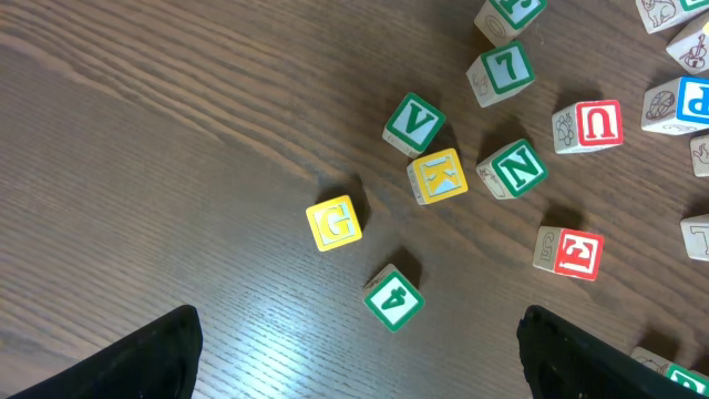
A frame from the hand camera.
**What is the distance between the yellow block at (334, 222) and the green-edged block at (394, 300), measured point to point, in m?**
0.064 m

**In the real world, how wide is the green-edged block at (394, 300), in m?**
0.030 m

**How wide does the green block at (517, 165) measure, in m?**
0.030 m

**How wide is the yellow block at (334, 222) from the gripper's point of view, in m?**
0.029 m

